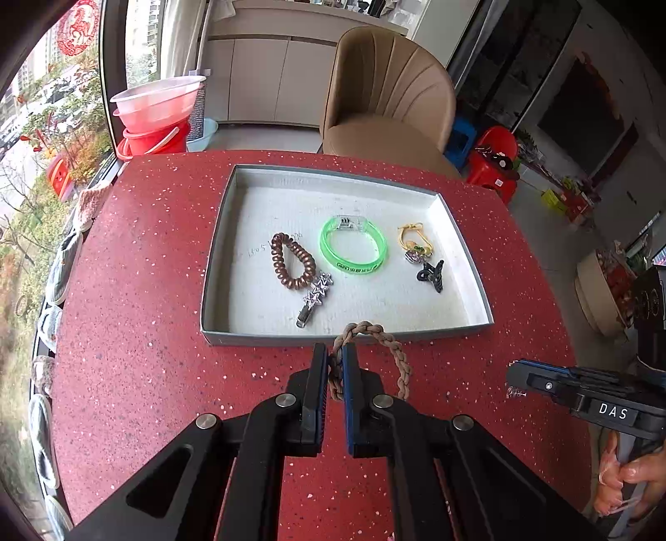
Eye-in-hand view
Question: Looking at this photo, would you say the surface at x=310, y=351 is nearer to the camera than the surface at x=306, y=193? True or false?
Answer: True

Question: distance from camera to the surface at x=480, y=401?
Answer: About 0.232 metres

Question: Say which is nearer to the lens: the surface at x=267, y=155 or the surface at x=118, y=264.
Answer: The surface at x=118, y=264

Question: Let me know the depth of the surface at x=421, y=75.
Answer: About 0.723 metres

Question: Depth of the surface at x=138, y=430 from the viewer?
Answer: About 0.140 metres

